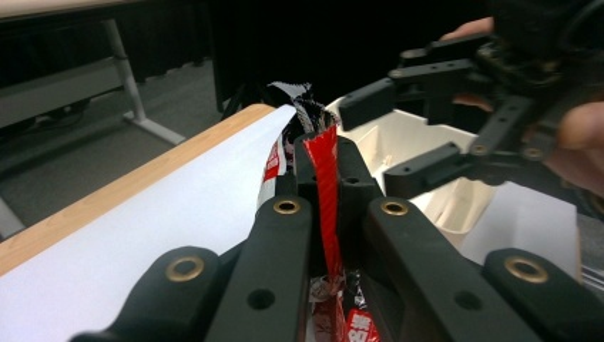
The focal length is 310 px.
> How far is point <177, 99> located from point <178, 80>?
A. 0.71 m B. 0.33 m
B.
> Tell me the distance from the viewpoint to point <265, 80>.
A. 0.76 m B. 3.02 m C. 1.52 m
C.
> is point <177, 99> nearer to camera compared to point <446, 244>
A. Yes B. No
B.
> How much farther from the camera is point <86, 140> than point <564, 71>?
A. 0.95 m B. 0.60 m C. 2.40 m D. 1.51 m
D.
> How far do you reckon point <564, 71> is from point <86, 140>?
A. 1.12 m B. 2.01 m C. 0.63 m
B.
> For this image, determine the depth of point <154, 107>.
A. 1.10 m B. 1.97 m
B.
